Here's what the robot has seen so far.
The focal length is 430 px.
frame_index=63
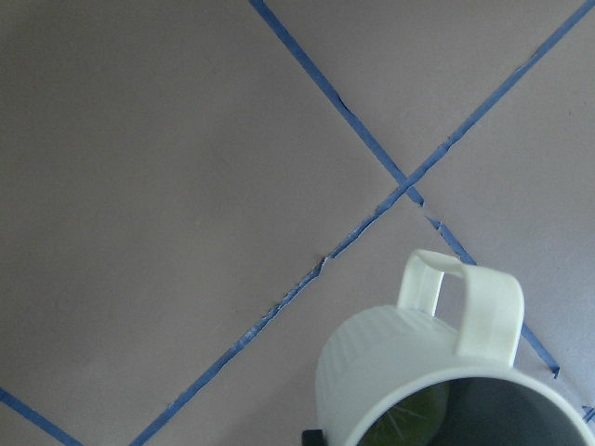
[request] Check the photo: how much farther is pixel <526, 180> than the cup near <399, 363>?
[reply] About 305 millimeters.
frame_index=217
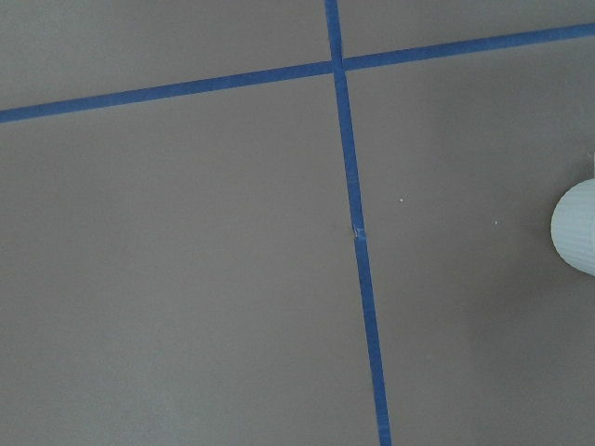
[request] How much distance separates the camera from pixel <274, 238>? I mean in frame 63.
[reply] About 407 millimeters.
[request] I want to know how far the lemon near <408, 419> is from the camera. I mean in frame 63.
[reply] About 198 millimeters.
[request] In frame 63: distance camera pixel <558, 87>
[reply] About 446 millimeters.
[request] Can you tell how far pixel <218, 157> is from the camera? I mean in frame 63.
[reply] About 384 millimeters.
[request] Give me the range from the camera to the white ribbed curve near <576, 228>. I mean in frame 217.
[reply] About 318 millimeters.
